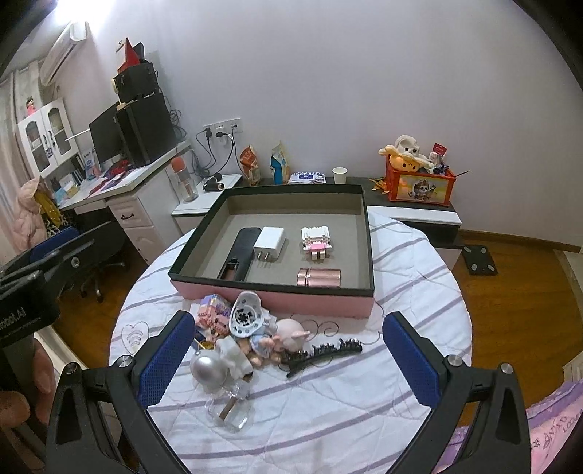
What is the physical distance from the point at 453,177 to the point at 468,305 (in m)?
0.683

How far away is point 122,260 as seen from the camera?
5.001ft

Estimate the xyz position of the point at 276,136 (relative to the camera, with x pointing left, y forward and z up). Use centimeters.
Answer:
(6.2, 110.0, 61.2)

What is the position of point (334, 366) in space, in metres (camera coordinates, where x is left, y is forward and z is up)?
(-0.053, 0.227, -0.132)

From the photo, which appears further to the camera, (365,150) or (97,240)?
(365,150)

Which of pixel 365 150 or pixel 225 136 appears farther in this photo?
pixel 225 136

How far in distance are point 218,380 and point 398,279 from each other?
27.2cm

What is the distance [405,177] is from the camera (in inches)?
33.90

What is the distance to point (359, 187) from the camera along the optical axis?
1.273 feet

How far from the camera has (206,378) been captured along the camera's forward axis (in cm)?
21.0

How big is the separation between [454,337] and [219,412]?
301mm

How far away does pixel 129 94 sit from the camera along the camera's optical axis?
723 mm

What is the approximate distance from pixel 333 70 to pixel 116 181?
125.8 cm

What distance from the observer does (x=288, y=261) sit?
353 millimetres

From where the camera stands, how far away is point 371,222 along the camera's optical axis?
39.3 centimetres

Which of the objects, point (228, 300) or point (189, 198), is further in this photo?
point (189, 198)

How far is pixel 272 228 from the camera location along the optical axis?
379mm
